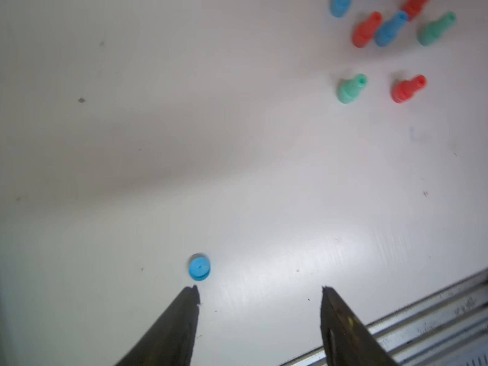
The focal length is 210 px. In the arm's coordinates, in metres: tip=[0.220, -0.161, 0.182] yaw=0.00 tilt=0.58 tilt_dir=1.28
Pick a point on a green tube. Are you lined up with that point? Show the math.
Green tube: pixel (430, 34)
Going straight down, the gripper lands at: (234, 235)
Gap right in the picture ≈ 0.287 m
Gap up in the picture ≈ 0.269 m
Picture right, in the arm's axes = (cos(yaw), sin(yaw)) = (cos(0.00), sin(0.00)) = (1.000, 0.000)
Picture up, in the arm's axes = (-sin(yaw), cos(yaw)) = (0.000, 1.000)
Move = gap right × picture right + gap up × picture up = 0.287 × (1.000, 0.000) + 0.269 × (0.000, 1.000) = (0.287, 0.269) m
Goal = tip + move = (0.220, -0.161) + (0.287, 0.269) = (0.507, 0.108) m
Distance to move = √(0.287² + 0.269²) = 0.393 m
Lined up (within 0.02 m)? 0.393 ≥ 0.02, so no
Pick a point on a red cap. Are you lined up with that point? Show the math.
Red cap: pixel (365, 31)
Going straight down, the gripper lands at: (234, 235)
Gap right in the picture ≈ 0.175 m
Gap up in the picture ≈ 0.255 m
Picture right, in the arm's axes = (cos(yaw), sin(yaw)) = (cos(0.00), sin(0.00)) = (1.000, 0.000)
Picture up, in the arm's axes = (-sin(yaw), cos(yaw)) = (0.000, 1.000)
Move = gap right × picture right + gap up × picture up = 0.175 × (1.000, 0.000) + 0.255 × (0.000, 1.000) = (0.175, 0.255) m
Goal = tip + move = (0.220, -0.161) + (0.175, 0.255) = (0.395, 0.094) m
Distance to move = √(0.175² + 0.255²) = 0.309 m
Lined up (within 0.02 m)? 0.309 ≥ 0.02, so no
